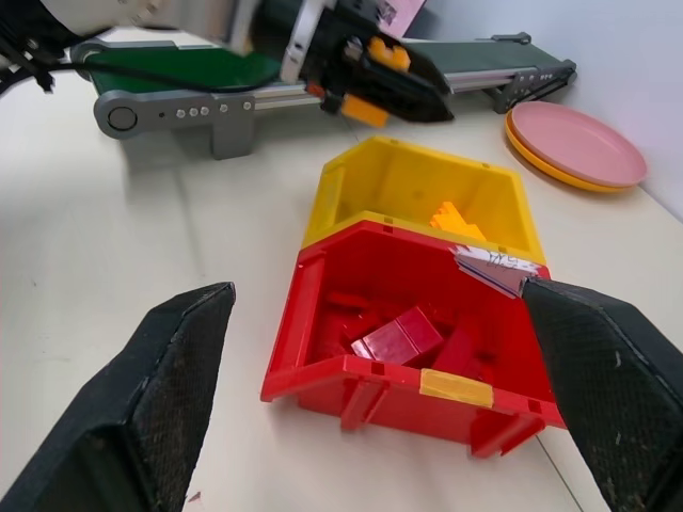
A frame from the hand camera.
<question>Which has the lower depth value, the spot at (x=517, y=49) or the spot at (x=189, y=348)?</question>
<answer>The spot at (x=189, y=348).</answer>
<question>Which has the lower depth value, the spot at (x=265, y=480) or the spot at (x=315, y=214)?</question>
<answer>The spot at (x=265, y=480).</answer>
<question>Which has the lower depth value, the spot at (x=107, y=104) or the spot at (x=138, y=154)?</question>
<answer>The spot at (x=107, y=104).</answer>
<question>Compute the depth of the spot at (x=658, y=198) in camera coordinates. In inches, please.</question>
<answer>23.0 in.</answer>
